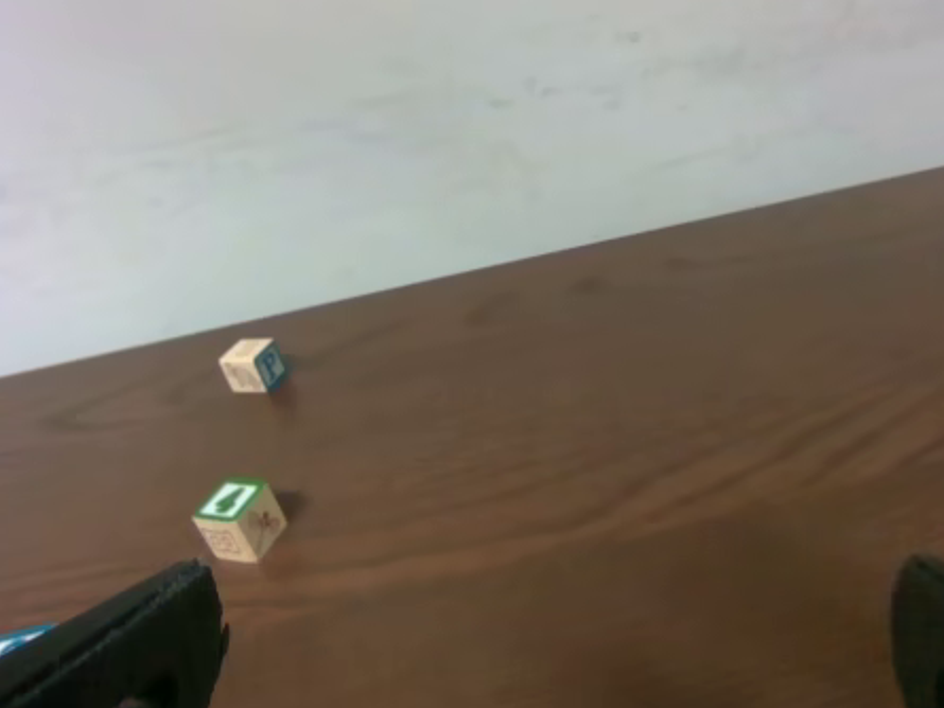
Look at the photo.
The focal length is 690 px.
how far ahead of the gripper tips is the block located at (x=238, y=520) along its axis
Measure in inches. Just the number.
8
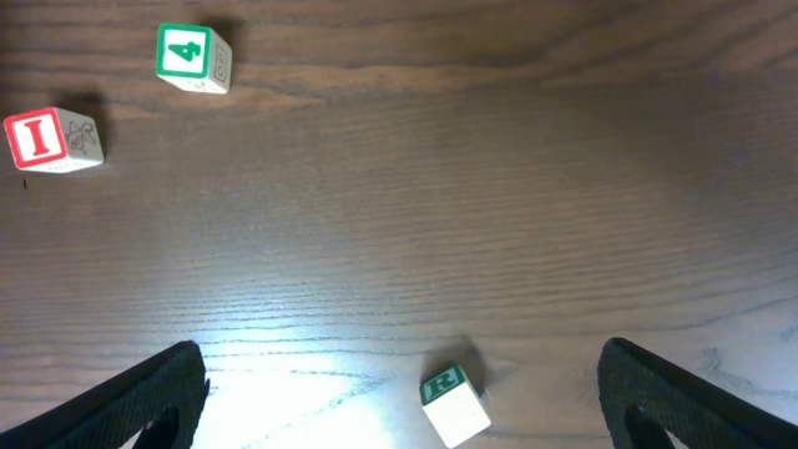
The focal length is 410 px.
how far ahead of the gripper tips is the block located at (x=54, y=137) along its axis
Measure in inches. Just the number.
6
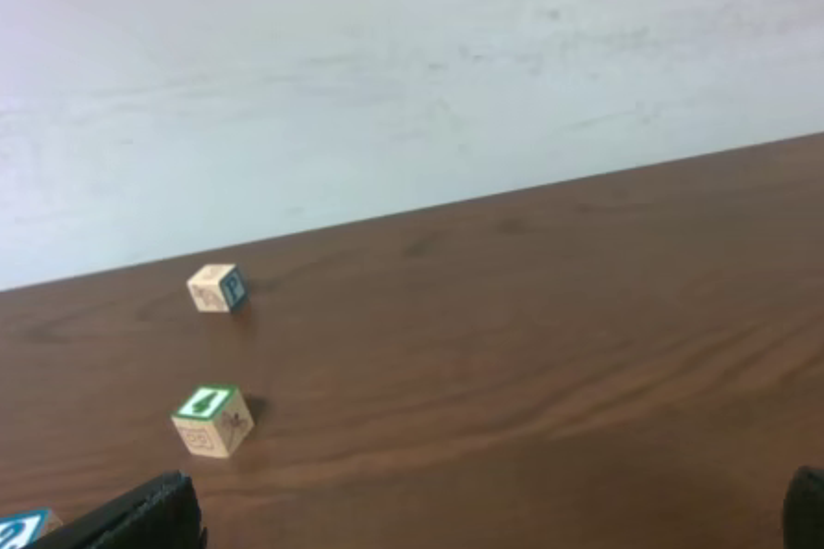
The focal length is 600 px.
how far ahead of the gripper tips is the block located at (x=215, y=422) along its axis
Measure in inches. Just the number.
8
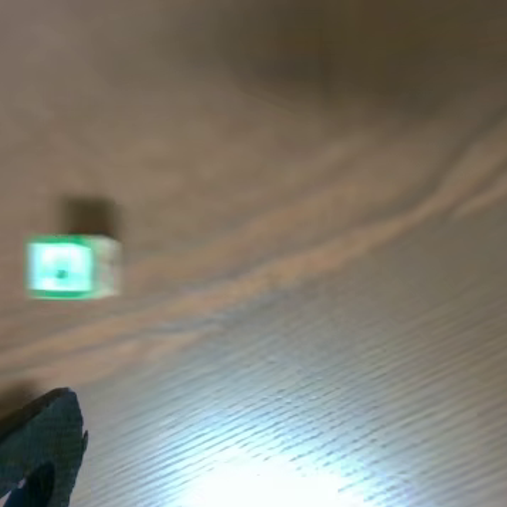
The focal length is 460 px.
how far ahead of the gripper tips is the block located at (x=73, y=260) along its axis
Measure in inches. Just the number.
5
